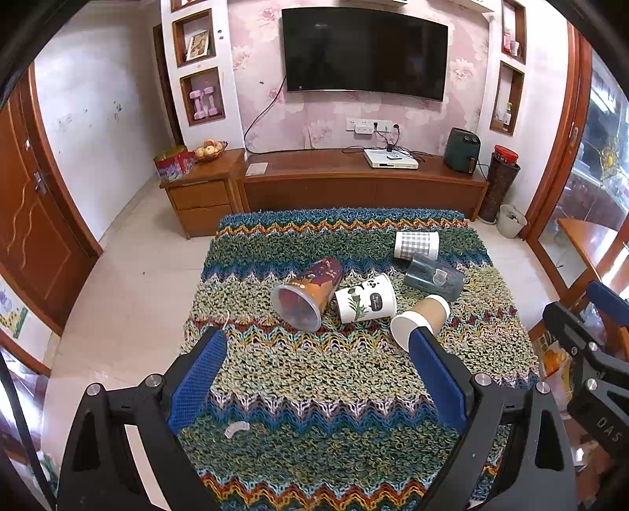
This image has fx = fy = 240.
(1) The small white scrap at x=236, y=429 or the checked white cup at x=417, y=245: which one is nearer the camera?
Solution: The small white scrap
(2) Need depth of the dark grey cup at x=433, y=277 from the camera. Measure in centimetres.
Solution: ~37.1 cm
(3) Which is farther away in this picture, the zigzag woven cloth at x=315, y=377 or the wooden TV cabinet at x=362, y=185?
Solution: The wooden TV cabinet
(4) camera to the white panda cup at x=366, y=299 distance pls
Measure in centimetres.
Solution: ~34.3 cm
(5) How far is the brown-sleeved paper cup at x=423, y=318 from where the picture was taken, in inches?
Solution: ~12.0 in
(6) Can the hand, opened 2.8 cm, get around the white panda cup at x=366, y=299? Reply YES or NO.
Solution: NO
